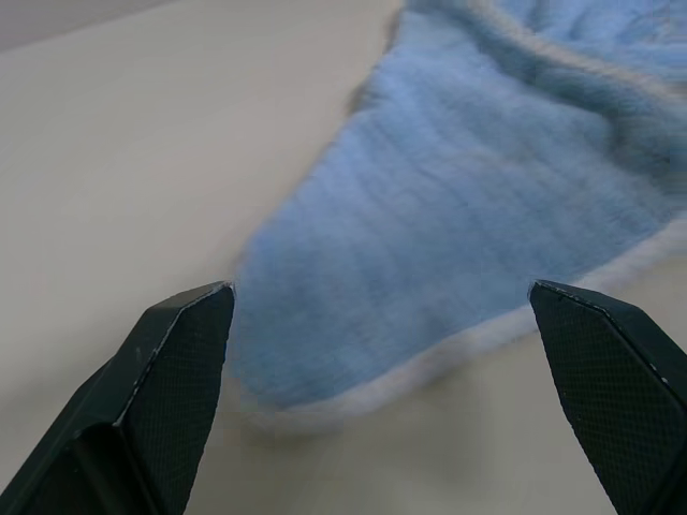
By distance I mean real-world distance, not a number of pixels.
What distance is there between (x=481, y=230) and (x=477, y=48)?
14.0 centimetres

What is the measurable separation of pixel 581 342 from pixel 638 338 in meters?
0.014

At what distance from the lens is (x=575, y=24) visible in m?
0.243

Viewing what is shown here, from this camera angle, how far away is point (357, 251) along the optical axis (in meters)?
0.155

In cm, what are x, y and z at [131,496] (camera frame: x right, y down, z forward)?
(-3.0, 3.4, 6.0)

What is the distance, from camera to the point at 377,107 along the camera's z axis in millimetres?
208

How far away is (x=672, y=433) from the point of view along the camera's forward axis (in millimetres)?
58

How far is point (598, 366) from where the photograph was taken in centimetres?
7.5

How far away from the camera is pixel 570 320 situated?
86 mm

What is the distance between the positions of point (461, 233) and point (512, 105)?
81 millimetres

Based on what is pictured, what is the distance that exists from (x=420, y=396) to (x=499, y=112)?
139 millimetres

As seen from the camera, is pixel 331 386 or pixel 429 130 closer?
pixel 331 386

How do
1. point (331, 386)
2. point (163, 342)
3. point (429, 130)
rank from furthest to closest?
point (429, 130) → point (331, 386) → point (163, 342)

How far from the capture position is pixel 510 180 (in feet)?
0.556

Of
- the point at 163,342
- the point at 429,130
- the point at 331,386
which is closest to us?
the point at 163,342

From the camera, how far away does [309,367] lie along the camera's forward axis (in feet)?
0.422

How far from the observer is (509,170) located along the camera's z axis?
17.3cm

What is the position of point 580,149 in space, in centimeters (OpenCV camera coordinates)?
(9.5, -4.4, 16.9)

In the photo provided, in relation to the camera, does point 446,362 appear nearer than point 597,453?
No

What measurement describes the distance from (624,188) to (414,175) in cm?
7.9

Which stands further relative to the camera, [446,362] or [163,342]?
[446,362]

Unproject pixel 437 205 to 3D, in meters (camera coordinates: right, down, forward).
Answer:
(0.037, -0.021, 0.169)
